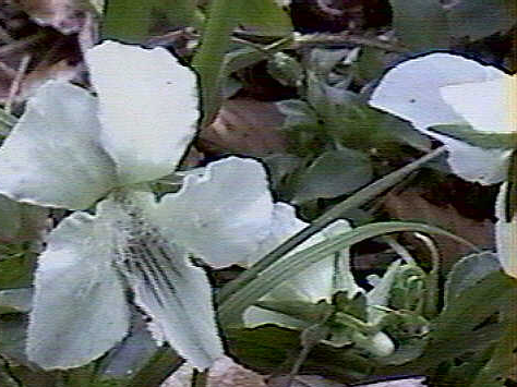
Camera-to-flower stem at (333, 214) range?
171 mm.

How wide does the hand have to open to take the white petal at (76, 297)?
7 mm.

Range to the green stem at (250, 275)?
170 mm.

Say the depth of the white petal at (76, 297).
151 mm.

